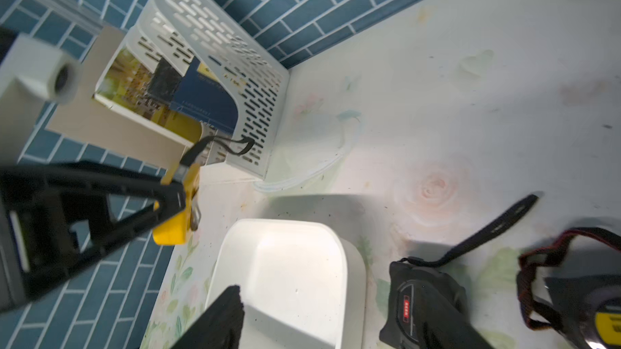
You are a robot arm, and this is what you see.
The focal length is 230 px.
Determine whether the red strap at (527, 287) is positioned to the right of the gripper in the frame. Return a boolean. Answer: True
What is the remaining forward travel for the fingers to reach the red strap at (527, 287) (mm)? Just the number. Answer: 59
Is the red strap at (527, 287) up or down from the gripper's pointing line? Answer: down
